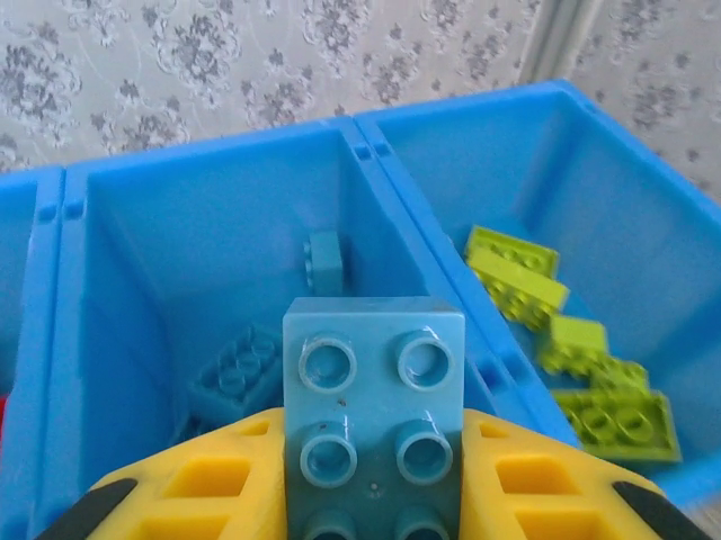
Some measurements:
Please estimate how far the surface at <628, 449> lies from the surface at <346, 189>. 20.1 cm
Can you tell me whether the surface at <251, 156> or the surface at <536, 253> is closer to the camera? the surface at <251, 156>
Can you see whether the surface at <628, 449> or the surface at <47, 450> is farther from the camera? the surface at <628, 449>
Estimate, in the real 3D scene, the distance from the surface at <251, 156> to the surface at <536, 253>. 21.1 cm
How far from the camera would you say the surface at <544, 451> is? 7.1 cm
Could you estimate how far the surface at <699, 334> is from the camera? 23.5 cm
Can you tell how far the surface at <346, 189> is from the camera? 26.1 cm
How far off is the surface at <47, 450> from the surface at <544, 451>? 14.6 cm
